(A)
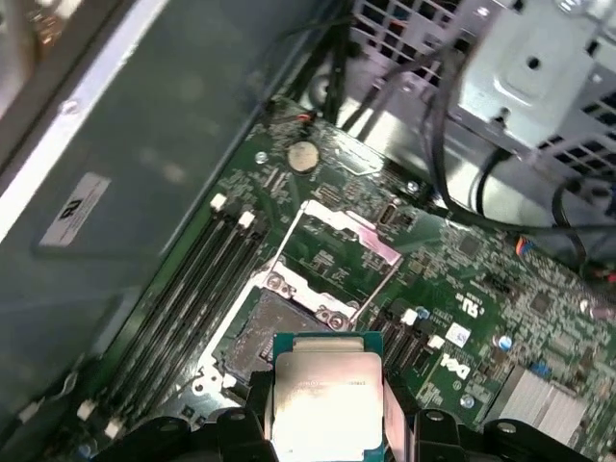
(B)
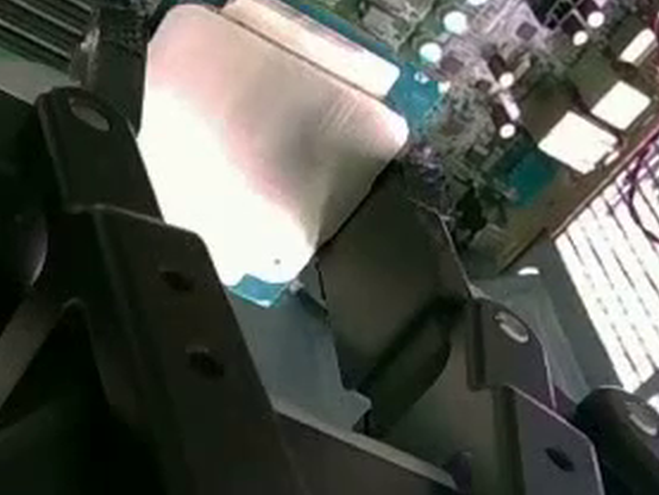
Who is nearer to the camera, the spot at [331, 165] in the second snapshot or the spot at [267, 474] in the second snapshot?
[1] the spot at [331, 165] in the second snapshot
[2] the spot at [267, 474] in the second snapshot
[2]
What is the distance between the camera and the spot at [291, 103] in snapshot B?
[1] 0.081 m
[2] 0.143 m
[2]
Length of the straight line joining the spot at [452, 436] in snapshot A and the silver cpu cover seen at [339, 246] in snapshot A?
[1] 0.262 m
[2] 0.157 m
[2]
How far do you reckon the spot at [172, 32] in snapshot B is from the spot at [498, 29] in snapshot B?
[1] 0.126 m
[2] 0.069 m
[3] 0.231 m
[3]
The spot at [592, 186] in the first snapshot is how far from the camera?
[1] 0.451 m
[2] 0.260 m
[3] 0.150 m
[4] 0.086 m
[2]
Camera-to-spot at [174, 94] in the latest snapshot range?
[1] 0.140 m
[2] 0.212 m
[1]
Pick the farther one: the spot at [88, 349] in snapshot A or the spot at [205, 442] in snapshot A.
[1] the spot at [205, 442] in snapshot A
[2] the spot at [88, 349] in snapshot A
[2]
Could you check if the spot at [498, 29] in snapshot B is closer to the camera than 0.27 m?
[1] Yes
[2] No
[2]
